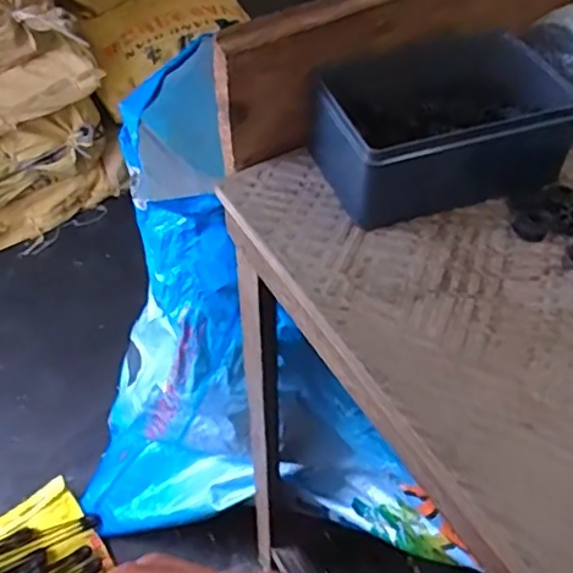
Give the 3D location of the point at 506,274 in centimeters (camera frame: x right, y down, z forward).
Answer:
(12.9, -0.8, 41.7)

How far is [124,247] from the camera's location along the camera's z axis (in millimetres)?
1453

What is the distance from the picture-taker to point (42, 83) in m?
1.26

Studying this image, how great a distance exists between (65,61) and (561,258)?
1.08m

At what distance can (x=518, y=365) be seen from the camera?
37.7 centimetres

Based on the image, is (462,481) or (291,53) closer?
(462,481)

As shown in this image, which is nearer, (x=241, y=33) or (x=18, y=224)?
(x=241, y=33)

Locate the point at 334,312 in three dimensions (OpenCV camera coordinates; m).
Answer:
(0.027, 0.014, 0.396)

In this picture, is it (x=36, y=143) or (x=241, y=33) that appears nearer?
(x=241, y=33)

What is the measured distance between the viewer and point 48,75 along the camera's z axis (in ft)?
4.10

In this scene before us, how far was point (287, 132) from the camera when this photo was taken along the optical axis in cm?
48.0

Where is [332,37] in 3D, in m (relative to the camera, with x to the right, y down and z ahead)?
(0.030, -0.160, 0.432)

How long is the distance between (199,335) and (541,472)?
1.327 ft

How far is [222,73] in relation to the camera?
419 mm

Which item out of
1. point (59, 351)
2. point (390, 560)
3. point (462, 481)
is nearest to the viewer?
point (462, 481)

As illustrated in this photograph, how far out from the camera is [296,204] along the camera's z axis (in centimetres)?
45.4

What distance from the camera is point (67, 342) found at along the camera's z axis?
1305 mm

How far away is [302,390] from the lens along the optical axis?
0.73m

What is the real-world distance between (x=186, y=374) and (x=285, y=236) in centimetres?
35.8

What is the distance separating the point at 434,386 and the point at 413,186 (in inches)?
4.95

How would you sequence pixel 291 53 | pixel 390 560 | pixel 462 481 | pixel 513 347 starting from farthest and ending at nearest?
pixel 390 560 > pixel 291 53 > pixel 513 347 > pixel 462 481

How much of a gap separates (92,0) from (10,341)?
0.80 m

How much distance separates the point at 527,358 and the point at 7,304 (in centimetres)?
121.8
